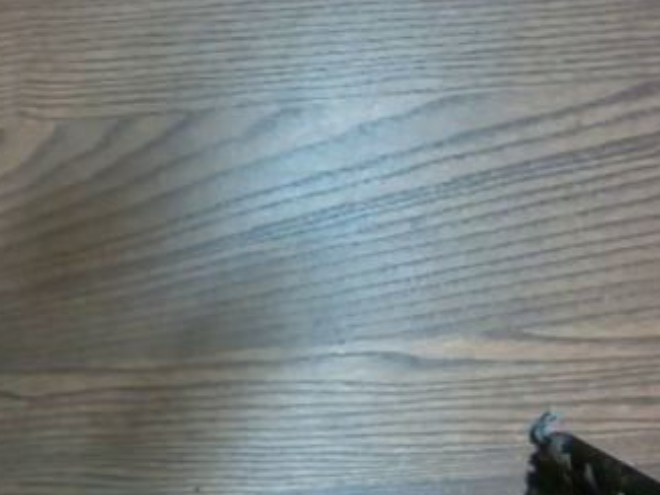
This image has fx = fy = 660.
distance camera to the point at (x=198, y=67) - 317 millimeters
estimated 3D distance, the point at (x=116, y=323) to the point at (x=529, y=82) - 238 millimeters
the point at (x=157, y=427) z-depth - 322 millimeters
camera range to the point at (x=529, y=82) - 346 millimeters
the point at (x=297, y=321) z-depth - 332 millimeters
the point at (x=116, y=323) depth value - 316 millimeters
